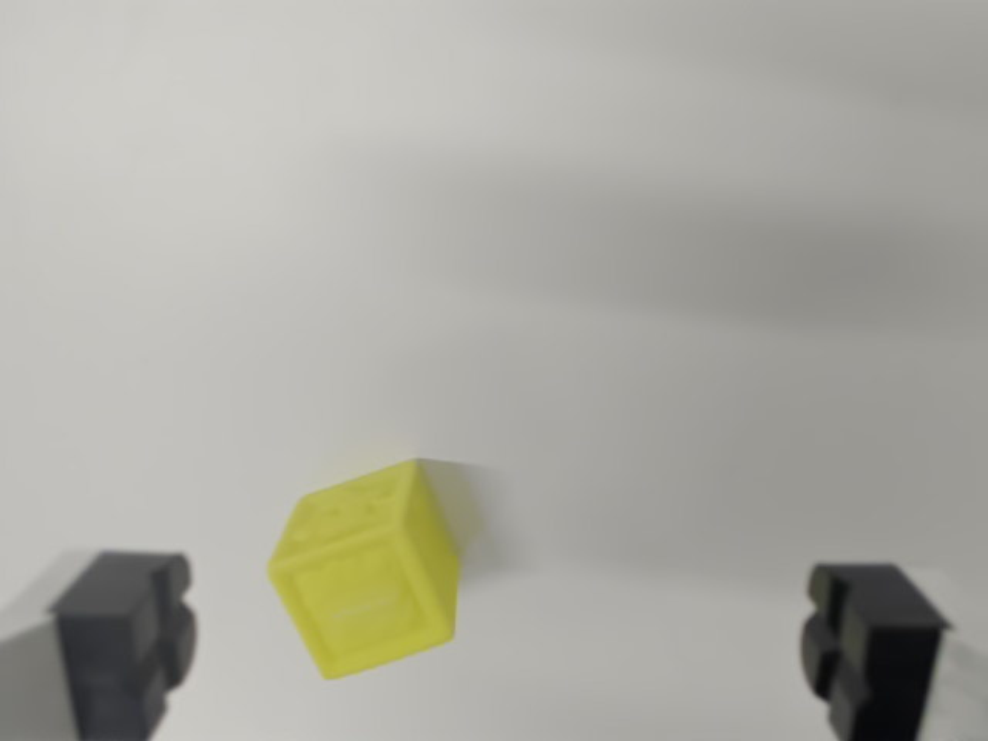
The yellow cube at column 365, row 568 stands 0.052 meters high.
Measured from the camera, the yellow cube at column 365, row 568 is 0.291 meters away.
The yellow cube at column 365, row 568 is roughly 0.073 meters across.
